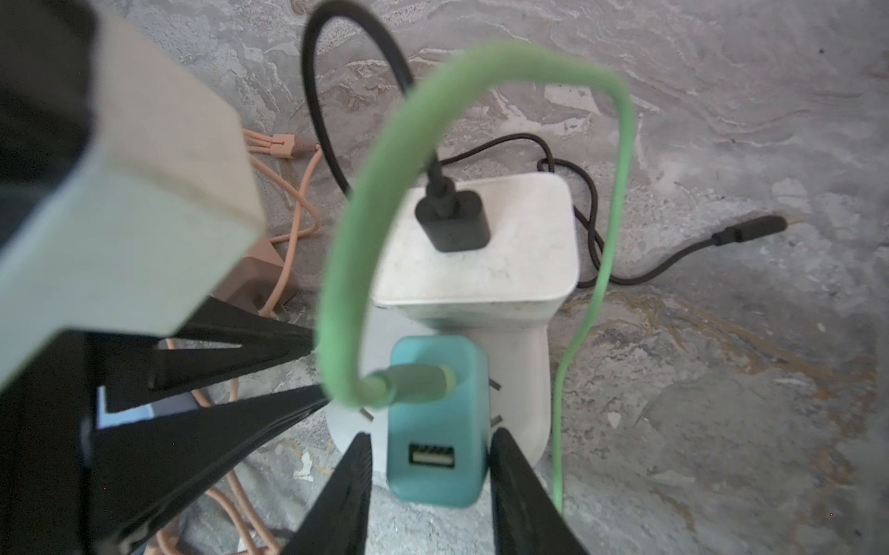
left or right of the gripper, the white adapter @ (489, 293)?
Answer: Easy: right.
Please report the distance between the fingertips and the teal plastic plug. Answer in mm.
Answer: It measures 18 millimetres.
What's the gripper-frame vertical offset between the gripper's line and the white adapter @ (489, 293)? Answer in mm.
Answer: Target offset 50 millimetres up.
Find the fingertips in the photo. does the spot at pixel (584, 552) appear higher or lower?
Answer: The spot at pixel (584, 552) is lower in the photo.
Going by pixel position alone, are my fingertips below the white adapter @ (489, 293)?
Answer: Yes.
